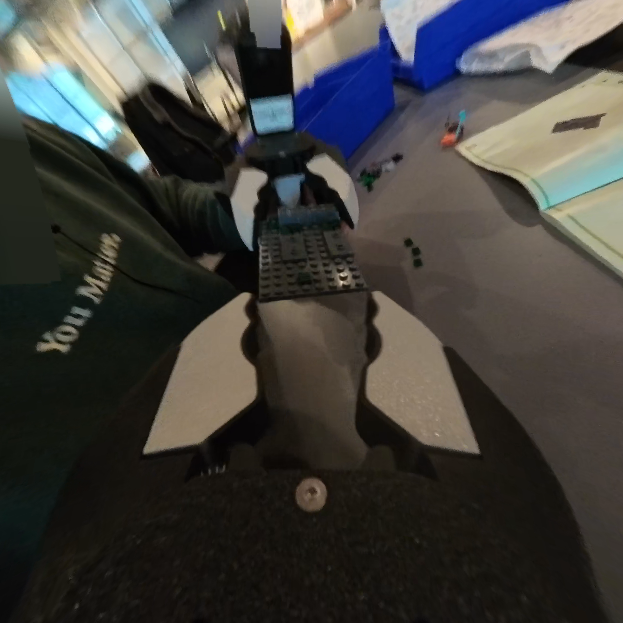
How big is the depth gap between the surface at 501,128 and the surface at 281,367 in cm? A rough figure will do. 6 cm
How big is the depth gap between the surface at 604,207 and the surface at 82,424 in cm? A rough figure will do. 5 cm
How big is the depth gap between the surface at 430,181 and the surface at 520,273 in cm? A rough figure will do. 13 cm
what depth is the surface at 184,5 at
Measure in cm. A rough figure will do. 364 cm
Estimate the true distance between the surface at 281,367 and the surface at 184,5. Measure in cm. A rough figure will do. 575 cm
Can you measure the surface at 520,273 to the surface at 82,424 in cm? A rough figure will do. 36 cm
